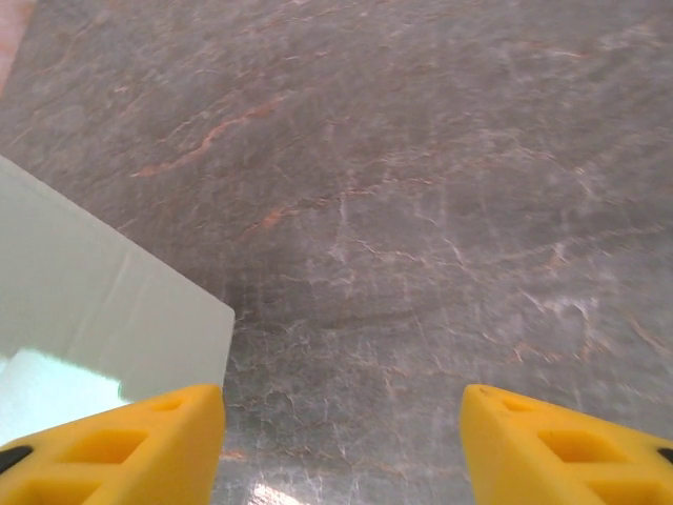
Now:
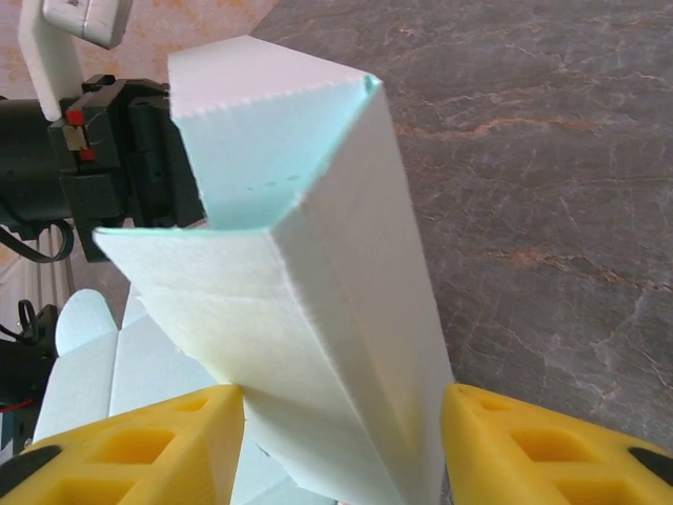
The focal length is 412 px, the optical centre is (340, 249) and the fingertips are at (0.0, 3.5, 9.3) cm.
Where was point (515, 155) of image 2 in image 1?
[235, 150]
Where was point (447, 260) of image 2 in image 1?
[223, 251]
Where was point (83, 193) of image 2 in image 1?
out of view
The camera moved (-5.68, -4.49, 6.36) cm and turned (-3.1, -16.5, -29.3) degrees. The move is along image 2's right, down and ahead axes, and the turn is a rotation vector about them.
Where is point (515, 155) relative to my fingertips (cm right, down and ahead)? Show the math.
Match in image 1: (235, 150)
Lens distortion: small
With the camera's turn undone = (235, 150) rotated by (3.1, 16.5, 29.3) degrees = (417, 119)
Shift in x = 417 - 515 = -98 px
Pixels from centre = 417 - 340 = 77 px
Depth = (focal length · move right - pixels from centre · move ahead) / shift = (412 · (-5.68) - 77 · 6.36) / (-98) = (-2340.16 - 489.72) / (-98) = -2829.88 / (-98) = 28.9 cm
Right of the camera = (x - centre x) · depth / focal length = (515 - 340) · 28.9 / 412 = 12.3 cm
Down from the camera = (y - centre y) · depth / focal length = (155 - 249) · 28.9 / 412 = -6.6 cm
Offset = (right, down, depth) - fingertips = (12.3, -6.6, 28.9) - (0.0, 3.5, 9.3) = (12.3, -10.1, 19.6) cm
If I closed now, would that point be between the fingertips? no
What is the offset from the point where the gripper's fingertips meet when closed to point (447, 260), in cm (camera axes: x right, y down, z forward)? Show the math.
Match in image 1: (223, 251)
Lens distortion: small
With the camera's turn undone = (223, 251) rotated by (3.1, 16.5, 29.3) degrees = (358, 203)
Shift in x = 358 - 447 = -89 px
Pixels from centre = 358 - 340 = 18 px
Depth = (focal length · move right - pixels from centre · move ahead) / shift = (412 · (-5.68) - 18 · 6.36) / (-89) = (-2340.16 - 114.48) / (-89) = -2454.64 / (-89) = 27.6 cm
Right of the camera = (x - centre x) · depth / focal length = (447 - 340) · 27.6 / 412 = 7.2 cm
Down from the camera = (y - centre y) · depth / focal length = (260 - 249) · 27.6 / 412 = 0.7 cm
Offset = (right, down, depth) - fingertips = (7.2, 0.7, 27.6) - (0.0, 3.5, 9.3) = (7.2, -2.8, 18.3) cm
If I closed now, would that point be between the fingertips? no
